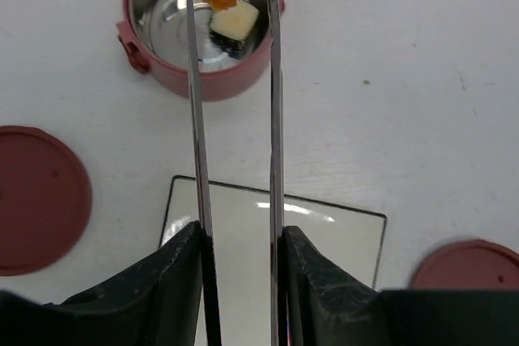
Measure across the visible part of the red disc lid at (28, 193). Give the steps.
Physical size ~ 14.1 cm
Opposite edges: (28, 128), (28, 272)
Size in the image = 272 - 128 = 144 px
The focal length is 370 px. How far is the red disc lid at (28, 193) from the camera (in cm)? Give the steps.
Distance = focal length * physical size / size in the image = 370 * 14.1 / 144 = 36.2 cm
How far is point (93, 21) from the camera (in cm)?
38.8
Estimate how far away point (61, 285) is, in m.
0.359
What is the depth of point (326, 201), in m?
0.372
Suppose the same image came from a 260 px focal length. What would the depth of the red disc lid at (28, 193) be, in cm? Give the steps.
Distance = focal length * physical size / size in the image = 260 * 14.1 / 144 = 25.5 cm
